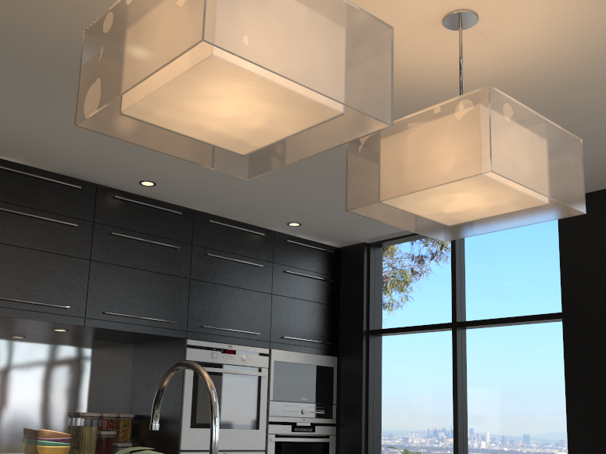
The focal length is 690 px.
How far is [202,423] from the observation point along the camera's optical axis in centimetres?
439

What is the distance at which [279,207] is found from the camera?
4.61 m

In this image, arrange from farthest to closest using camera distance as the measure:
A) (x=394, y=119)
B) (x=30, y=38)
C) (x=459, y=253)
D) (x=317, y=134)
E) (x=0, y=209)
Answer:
(x=459, y=253)
(x=0, y=209)
(x=394, y=119)
(x=30, y=38)
(x=317, y=134)

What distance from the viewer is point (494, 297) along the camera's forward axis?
460 cm

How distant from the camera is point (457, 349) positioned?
4658mm

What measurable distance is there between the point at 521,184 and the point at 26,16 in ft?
5.88

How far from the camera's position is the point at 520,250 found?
14.9ft

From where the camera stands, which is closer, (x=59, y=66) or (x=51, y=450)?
(x=59, y=66)

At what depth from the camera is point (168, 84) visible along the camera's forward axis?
1.53 metres

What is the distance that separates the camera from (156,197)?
14.6 ft

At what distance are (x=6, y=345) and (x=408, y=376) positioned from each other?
2767mm

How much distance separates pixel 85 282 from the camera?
4024 millimetres

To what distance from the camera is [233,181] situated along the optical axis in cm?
414

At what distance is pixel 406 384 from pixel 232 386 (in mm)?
1280

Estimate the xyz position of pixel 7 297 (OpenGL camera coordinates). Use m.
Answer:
(-1.62, -0.38, -3.69)

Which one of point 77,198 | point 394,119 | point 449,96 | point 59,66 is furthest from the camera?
point 77,198

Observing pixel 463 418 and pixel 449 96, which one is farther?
pixel 463 418

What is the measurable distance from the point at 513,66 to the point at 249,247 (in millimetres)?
2588

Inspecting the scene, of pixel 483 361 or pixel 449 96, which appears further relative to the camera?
pixel 483 361

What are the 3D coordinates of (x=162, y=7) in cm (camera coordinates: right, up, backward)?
(-29, 45, -144)

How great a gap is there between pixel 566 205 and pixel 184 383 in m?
2.88

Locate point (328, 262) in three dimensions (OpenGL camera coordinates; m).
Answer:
(0.20, -0.29, -5.47)

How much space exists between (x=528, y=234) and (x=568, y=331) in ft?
2.38
